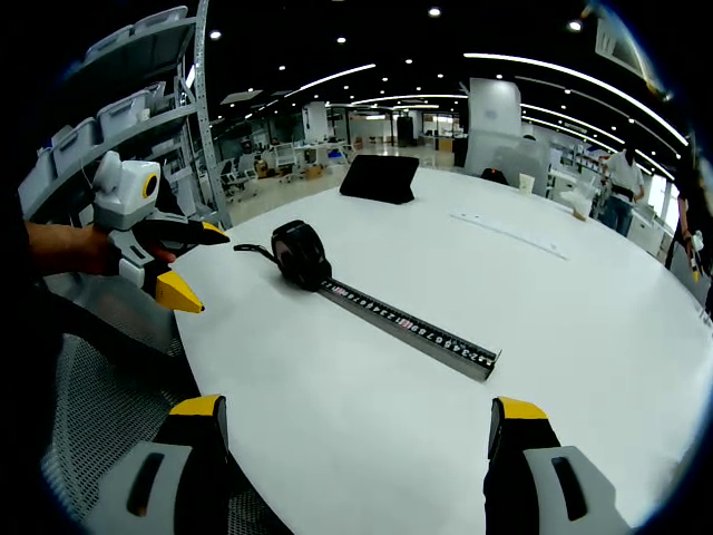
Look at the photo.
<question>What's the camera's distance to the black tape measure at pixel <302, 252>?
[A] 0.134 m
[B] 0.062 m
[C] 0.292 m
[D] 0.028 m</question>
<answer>[C] 0.292 m</answer>
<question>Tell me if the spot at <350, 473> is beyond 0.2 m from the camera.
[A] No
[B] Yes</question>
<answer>[A] No</answer>
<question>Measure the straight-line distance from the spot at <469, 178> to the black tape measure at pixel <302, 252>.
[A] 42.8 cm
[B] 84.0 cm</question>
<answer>[B] 84.0 cm</answer>
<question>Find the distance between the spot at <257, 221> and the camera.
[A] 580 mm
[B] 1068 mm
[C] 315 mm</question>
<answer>[A] 580 mm</answer>
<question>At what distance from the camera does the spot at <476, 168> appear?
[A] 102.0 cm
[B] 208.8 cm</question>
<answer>[A] 102.0 cm</answer>
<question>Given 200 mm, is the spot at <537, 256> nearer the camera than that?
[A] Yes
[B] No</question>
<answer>[B] No</answer>
